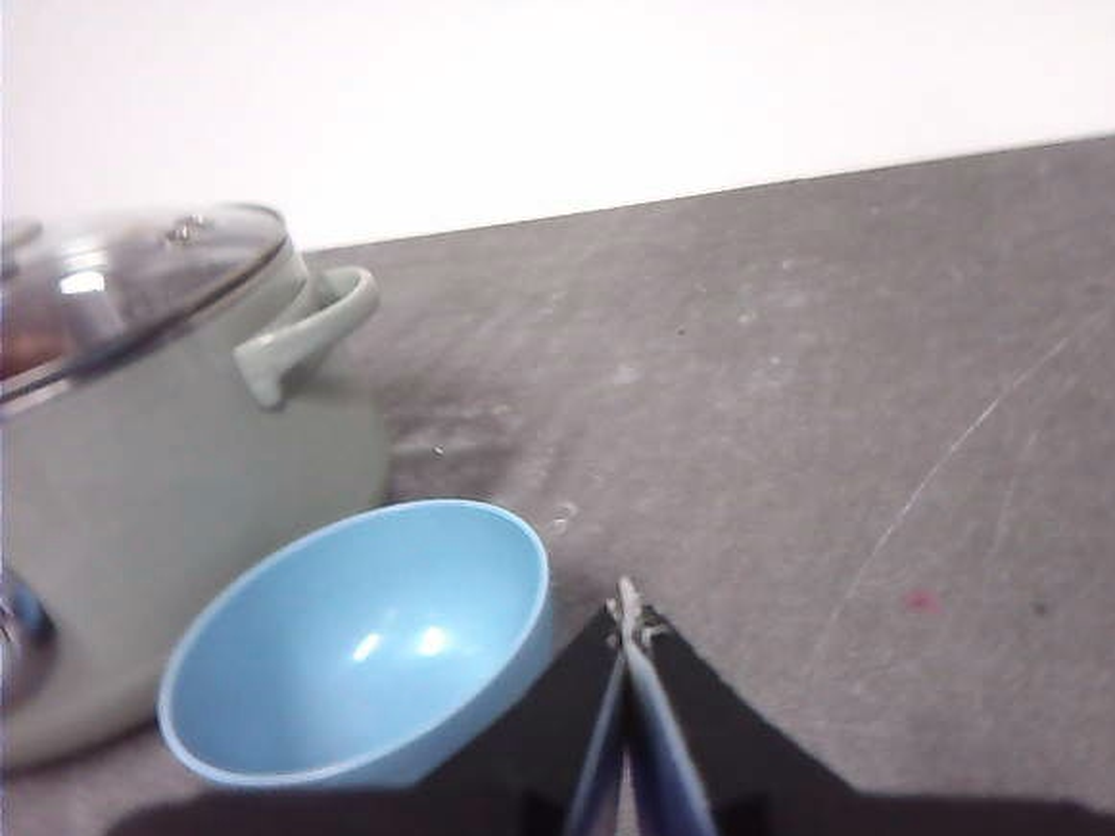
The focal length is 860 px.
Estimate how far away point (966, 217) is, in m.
0.59
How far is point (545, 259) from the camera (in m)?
0.71
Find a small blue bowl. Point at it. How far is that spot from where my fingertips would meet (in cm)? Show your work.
Where the fingertips would meet: pixel (628, 624), depth ≈ 13.4 cm
Small blue bowl: pixel (357, 643), depth ≈ 31.7 cm
Ahead = object depth − fingertip depth = 31.7 − 13.4 = 18.3 cm
Right of the fingertips ≈ -9.9 cm
Down from the fingertips ≈ 4.2 cm
Distance = √(ahead² + right² + down²) = √(18.3² + (-9.9)² + 4.2²) = 21.2 cm
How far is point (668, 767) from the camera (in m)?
0.09
